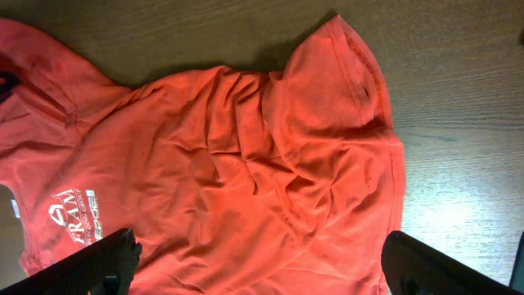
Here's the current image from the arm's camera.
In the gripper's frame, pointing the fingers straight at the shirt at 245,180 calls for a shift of 1.9 cm to the left and 10.0 cm down.
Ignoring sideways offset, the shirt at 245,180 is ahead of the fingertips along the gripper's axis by 20.4 cm.
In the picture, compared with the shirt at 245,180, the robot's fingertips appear lower.
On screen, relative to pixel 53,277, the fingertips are higher.
